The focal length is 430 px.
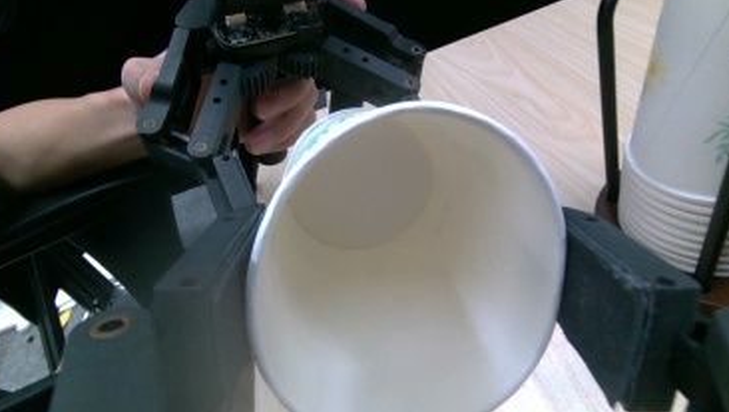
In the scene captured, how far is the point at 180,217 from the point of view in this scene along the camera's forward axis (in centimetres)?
173.6

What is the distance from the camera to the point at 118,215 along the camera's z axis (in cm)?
38.6

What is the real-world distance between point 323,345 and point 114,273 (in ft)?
1.333

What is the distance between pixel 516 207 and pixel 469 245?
0.103 ft

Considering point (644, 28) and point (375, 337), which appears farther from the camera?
point (644, 28)

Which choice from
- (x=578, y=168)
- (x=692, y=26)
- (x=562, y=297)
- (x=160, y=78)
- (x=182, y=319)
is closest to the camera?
(x=182, y=319)

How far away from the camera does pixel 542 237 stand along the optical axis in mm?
89

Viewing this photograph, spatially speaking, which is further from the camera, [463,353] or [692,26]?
[692,26]

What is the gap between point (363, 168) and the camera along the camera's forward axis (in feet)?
0.459

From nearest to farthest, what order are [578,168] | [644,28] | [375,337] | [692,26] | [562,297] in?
[562,297]
[375,337]
[692,26]
[578,168]
[644,28]

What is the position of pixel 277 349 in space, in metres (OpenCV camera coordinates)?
(-0.017, 0.029, 0.086)

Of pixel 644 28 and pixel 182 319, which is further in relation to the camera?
pixel 644 28

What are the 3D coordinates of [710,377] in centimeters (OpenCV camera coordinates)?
(4.9, 2.4, 6.0)

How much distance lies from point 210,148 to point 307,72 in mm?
63

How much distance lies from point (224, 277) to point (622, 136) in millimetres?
300

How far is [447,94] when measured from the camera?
0.402 meters

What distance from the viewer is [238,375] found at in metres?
0.074

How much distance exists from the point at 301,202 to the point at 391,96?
80 mm

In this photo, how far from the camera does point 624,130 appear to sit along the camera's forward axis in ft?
0.962

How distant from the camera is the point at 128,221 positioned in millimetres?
395

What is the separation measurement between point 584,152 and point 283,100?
20.1cm

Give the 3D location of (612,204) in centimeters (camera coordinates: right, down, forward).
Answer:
(13.6, -0.1, 23.5)

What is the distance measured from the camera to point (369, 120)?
76 mm
